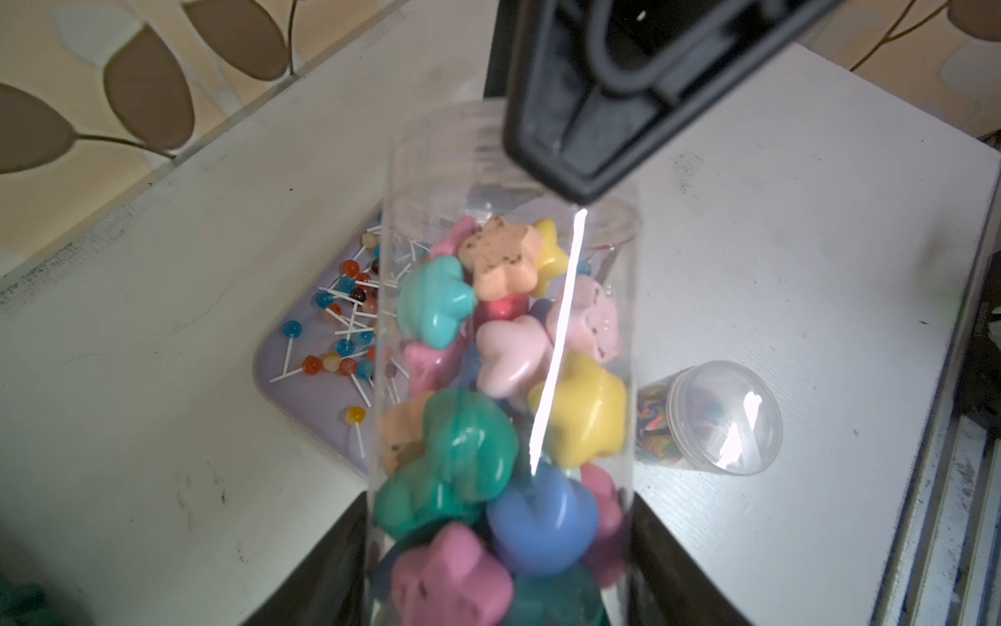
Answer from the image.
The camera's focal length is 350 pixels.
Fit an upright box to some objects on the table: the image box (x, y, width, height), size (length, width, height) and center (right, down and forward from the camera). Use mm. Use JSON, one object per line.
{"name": "small clear container", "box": [636, 361, 147, 115], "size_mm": [54, 53, 120], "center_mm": [116, 71, 239]}

